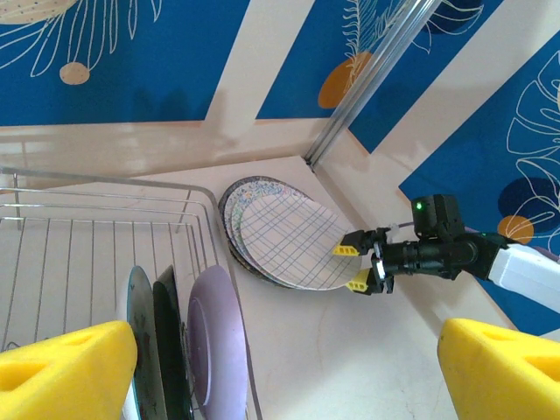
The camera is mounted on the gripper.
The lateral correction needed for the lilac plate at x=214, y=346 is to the left.
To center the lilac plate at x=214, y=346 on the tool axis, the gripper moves 70 mm left and 206 mm down.
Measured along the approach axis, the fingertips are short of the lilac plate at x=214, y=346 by 186 mm.
